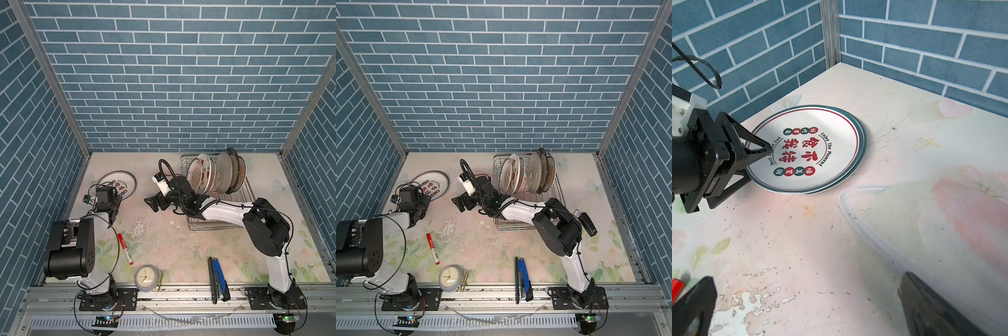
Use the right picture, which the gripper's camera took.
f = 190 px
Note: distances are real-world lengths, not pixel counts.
distance from point (x=910, y=78) to point (x=982, y=44) - 14 cm
point (x=927, y=300)–the stacked plates near (x=811, y=151) distance - 28 cm
range delta point (x=984, y=13) minus point (x=927, y=300) - 26 cm
the stacked plates near (x=811, y=151) range from camera - 33 cm
distance camera to point (x=780, y=71) - 50 cm
line length point (x=780, y=71) to point (x=984, y=13) - 40 cm
point (x=907, y=189) z distance from camera - 29 cm
